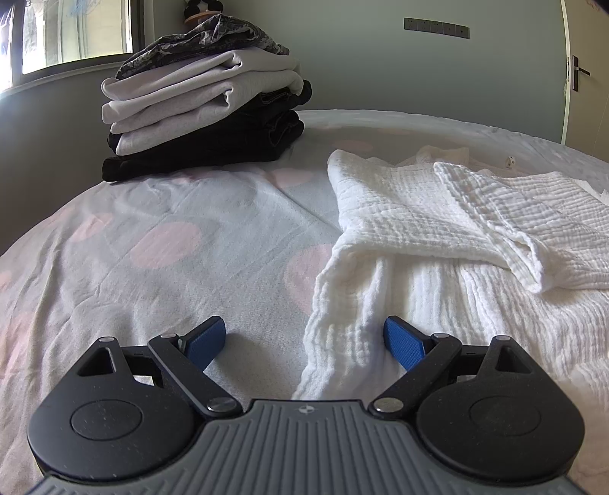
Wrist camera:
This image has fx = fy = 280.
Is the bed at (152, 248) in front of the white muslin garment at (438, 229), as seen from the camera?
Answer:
no
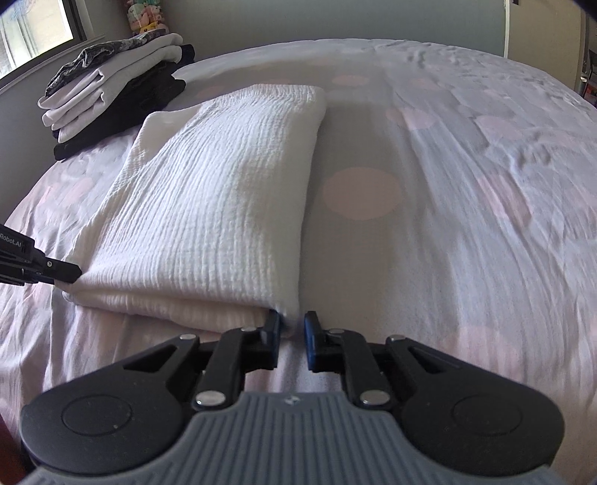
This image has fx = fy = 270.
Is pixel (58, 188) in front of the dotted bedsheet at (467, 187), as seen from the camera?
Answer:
no
